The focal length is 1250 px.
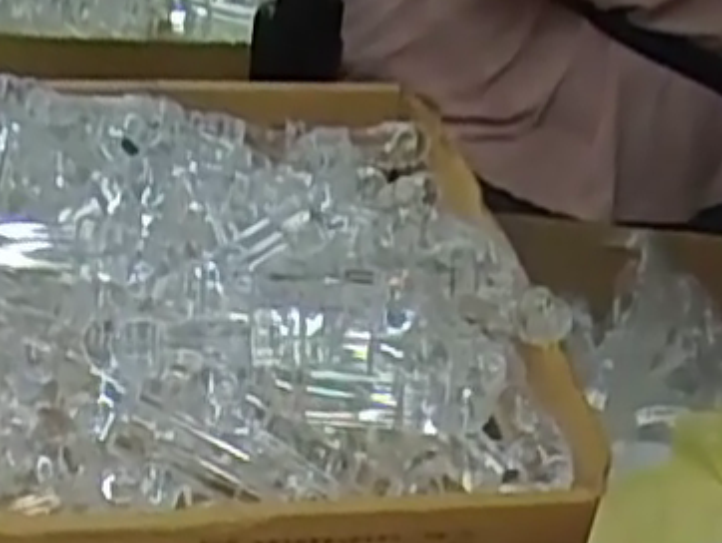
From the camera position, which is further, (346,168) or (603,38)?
(603,38)

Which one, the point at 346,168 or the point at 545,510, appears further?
the point at 346,168

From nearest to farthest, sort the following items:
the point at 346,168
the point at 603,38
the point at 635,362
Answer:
the point at 346,168, the point at 635,362, the point at 603,38

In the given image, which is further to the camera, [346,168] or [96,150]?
[346,168]

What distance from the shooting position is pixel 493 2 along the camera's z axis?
949 millimetres

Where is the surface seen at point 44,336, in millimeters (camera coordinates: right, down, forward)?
(-123, 25, 481)

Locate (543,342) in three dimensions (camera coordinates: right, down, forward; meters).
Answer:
(0.072, 0.028, 0.508)

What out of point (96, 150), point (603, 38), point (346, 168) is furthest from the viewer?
point (603, 38)

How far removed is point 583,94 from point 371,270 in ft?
1.68

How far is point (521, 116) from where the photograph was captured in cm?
97.2

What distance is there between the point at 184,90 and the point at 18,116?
0.330 feet

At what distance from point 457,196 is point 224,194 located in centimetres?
12.6

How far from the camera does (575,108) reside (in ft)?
3.16

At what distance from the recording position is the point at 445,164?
648 millimetres

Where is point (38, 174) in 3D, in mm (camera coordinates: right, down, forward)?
(-144, -43, 551)

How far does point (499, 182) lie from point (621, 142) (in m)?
0.10

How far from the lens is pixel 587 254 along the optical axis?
2.712 ft

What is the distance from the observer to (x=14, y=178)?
0.56m

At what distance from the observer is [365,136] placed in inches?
25.01

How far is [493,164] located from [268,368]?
57.0 cm

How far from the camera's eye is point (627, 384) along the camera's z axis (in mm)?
773

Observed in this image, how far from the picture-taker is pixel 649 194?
1.03 m

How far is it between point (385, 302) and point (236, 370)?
67 millimetres
